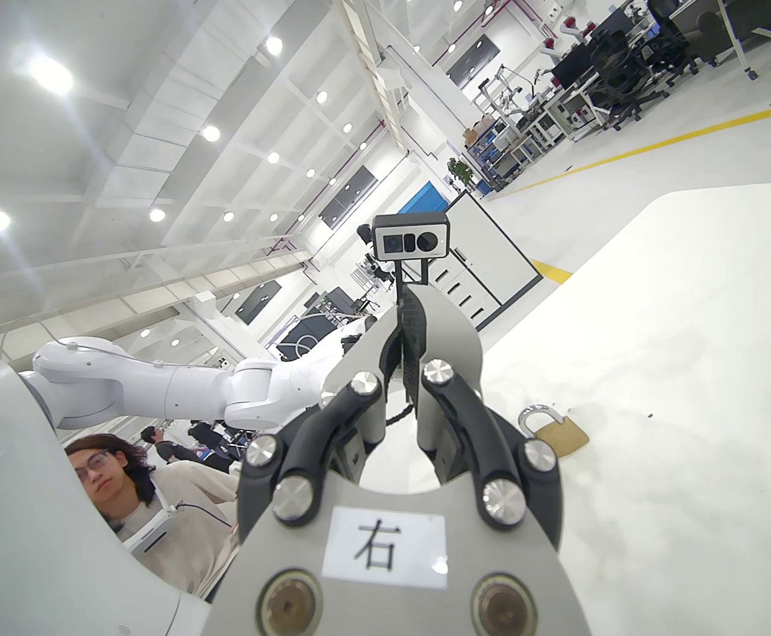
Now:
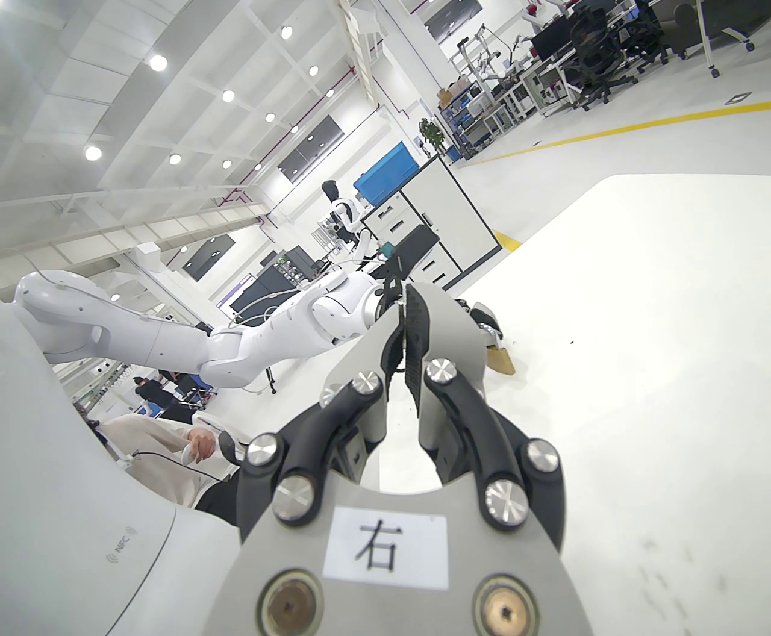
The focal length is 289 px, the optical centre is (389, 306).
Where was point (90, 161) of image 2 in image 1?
[154, 222]
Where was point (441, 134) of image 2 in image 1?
[470, 170]
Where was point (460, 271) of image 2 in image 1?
[499, 304]
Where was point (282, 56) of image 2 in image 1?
[319, 118]
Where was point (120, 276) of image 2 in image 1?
[179, 323]
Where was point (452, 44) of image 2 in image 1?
[474, 87]
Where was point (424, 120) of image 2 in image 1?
[452, 160]
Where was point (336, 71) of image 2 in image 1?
[367, 126]
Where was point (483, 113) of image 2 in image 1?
[510, 146]
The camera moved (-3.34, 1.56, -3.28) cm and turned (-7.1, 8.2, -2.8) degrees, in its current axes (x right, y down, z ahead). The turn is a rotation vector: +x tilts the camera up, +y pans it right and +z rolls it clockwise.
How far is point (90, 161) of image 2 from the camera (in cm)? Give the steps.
Same point in image 1: (154, 222)
Lens distortion: too large to triangulate
Estimated depth ≈ 330.9 cm
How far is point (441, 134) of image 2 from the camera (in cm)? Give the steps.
Same point in image 1: (470, 170)
Lens distortion: small
Corrected for the turn = (470, 170) rotated by (7.1, -8.2, 2.8) degrees = (438, 132)
Shift in x = 438 - 441 = -3 px, too small to triangulate
Estimated depth ≈ 592.9 cm
